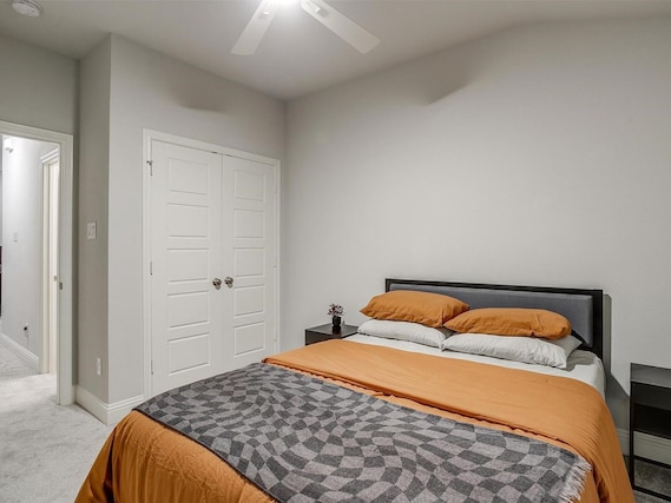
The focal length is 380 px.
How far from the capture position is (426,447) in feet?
3.76

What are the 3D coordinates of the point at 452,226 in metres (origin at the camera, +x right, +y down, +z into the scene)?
(0.92, -0.20, 2.95)

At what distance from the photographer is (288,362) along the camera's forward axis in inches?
81.0

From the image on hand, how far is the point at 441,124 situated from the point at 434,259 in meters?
1.10

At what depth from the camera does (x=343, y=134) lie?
364 centimetres

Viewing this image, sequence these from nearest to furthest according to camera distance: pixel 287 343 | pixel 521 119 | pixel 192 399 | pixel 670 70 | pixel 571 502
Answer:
pixel 571 502 → pixel 192 399 → pixel 670 70 → pixel 521 119 → pixel 287 343

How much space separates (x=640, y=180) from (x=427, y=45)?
1.78m

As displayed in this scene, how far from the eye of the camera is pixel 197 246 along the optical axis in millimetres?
3309

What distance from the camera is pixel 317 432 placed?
1.27 metres

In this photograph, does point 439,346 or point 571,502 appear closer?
point 571,502

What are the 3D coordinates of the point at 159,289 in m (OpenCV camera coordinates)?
(-1.40, 0.30, 3.06)

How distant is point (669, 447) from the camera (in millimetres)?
2127

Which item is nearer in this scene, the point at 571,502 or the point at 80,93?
the point at 571,502

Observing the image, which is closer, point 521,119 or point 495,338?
point 495,338

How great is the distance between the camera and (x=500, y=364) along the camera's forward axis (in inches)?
81.2

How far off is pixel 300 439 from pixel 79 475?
1733 millimetres

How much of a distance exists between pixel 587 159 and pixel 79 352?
4035 mm

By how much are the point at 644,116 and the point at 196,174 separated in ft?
10.6

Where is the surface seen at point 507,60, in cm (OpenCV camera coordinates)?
(124, -138, 268)

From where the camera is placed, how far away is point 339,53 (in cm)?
308

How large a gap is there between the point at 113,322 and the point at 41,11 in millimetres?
2118

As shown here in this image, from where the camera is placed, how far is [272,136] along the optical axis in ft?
13.0

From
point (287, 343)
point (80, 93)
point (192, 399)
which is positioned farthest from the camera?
point (287, 343)
